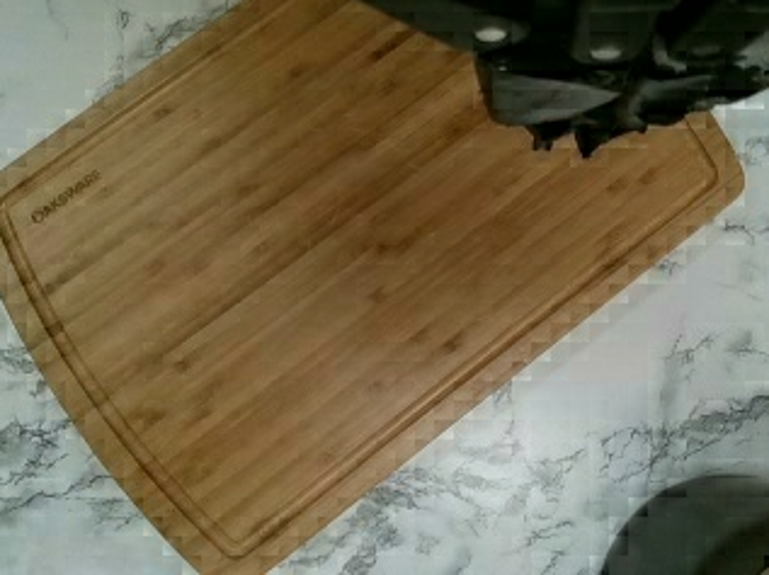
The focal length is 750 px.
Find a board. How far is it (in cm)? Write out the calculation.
Location: (335, 294)
Endpoints: (204, 31), (486, 392)
Apparent size = sqrt((486 - 204)^2 + (392 - 31)^2) = 458 px
True size ≈ 29.0 cm
Depth = focal length * true size / apparent size = 750 * 29.0 / 458 = 47.5 cm
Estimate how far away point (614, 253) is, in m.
0.453
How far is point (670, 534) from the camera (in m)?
0.393
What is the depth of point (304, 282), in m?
0.451
